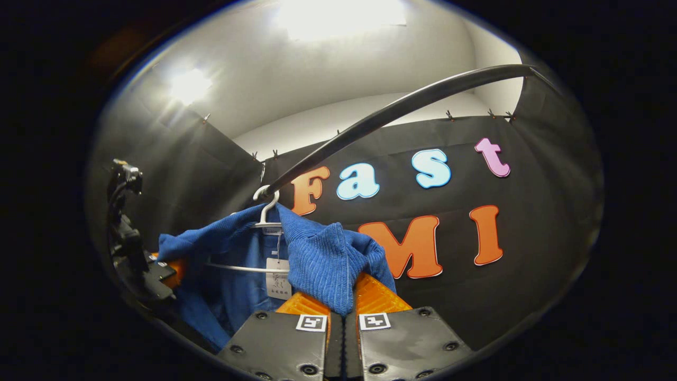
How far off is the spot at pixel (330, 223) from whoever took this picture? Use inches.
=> About 34.8 in
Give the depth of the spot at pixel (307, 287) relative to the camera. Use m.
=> About 0.098 m
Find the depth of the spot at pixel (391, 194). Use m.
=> About 0.808 m
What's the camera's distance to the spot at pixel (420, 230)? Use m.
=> About 0.680 m
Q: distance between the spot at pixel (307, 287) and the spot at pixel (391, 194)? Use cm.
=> About 76.3 cm
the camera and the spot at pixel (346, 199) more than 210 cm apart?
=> Nope
